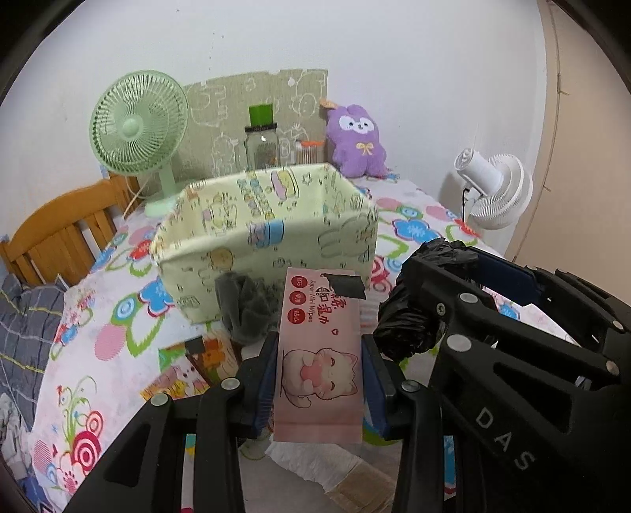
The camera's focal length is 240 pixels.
Please report the distance between the lens and pixel column 513, row 270. Give it in cm. Roughly is fine. Answer: 10 centimeters
More than 39 centimeters between the camera and pixel column 368, row 218? Write 1 for yes and 0 for no. Answer: 0
Which one is less deep in the scene, pixel column 348, row 234 or pixel column 414, row 178? Answer: Pixel column 348, row 234
Compute the depth of pixel column 293, row 225 in camera coordinates. Give it in cm. Roughly is fine. Answer: 18 centimeters
Which sits further from the lens, pixel column 144, row 373 or pixel column 187, row 362? Answer: Pixel column 144, row 373
Based on this photo, what's the distance between pixel column 293, row 225 and pixel column 414, row 178 in cm? Roughly is fine. Answer: 72 centimeters
How far apart, point to point, are pixel column 348, row 234 and pixel column 144, row 373 in cm? Roughly is fine. Answer: 24 centimeters
